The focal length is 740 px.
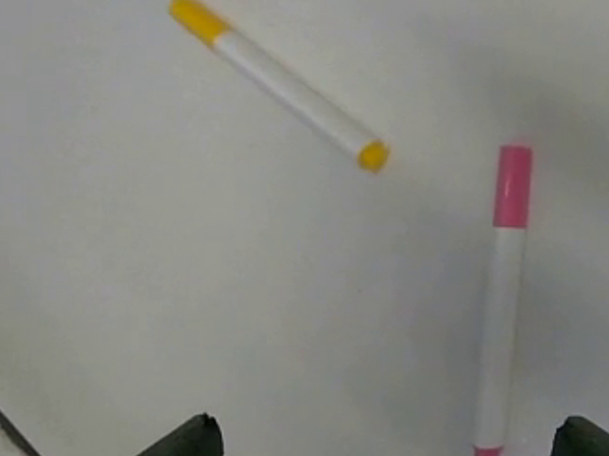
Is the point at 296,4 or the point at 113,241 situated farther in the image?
the point at 113,241

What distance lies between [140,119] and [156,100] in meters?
0.013

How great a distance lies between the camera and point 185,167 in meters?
0.356

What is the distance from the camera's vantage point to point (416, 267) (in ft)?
0.971

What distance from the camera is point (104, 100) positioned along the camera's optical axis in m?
0.380

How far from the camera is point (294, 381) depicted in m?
0.327

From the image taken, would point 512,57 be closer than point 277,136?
Yes

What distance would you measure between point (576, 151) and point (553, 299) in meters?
0.055

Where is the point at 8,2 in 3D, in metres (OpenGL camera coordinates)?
(-0.147, 0.112, -0.411)

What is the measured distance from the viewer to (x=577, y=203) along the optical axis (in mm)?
262

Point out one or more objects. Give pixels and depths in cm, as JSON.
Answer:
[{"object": "yellow-ended pen", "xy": [277, 81], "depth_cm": 32.6}]

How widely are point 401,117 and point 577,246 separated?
0.284 feet

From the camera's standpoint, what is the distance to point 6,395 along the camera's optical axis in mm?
426

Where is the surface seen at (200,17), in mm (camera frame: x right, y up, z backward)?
(-44, 90, -342)

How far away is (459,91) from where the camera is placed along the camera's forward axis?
0.286 m

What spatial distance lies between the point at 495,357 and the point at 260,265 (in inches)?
4.51

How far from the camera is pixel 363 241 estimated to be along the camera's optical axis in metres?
0.308

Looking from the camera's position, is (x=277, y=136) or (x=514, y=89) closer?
(x=514, y=89)
